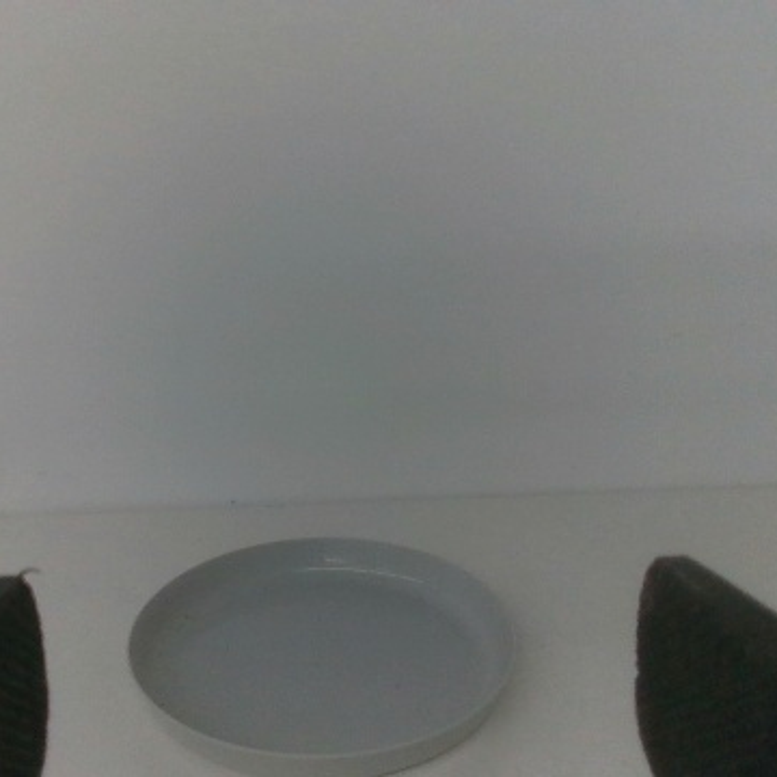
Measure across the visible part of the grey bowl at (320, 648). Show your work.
Physical size ≈ 18.0 cm
Edges: (130, 658), (512, 658)
Size in pixels = 512 - 130 = 382 px
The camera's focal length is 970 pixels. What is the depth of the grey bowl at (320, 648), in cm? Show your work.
Depth = focal length * physical size / size in pixels = 970 * 18.0 / 382 = 45.7 cm
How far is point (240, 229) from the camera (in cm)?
59.3
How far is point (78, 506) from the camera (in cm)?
65.1
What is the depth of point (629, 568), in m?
0.554
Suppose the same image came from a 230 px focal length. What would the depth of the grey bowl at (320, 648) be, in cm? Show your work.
Depth = focal length * physical size / size in pixels = 230 * 18.0 / 382 = 10.8 cm
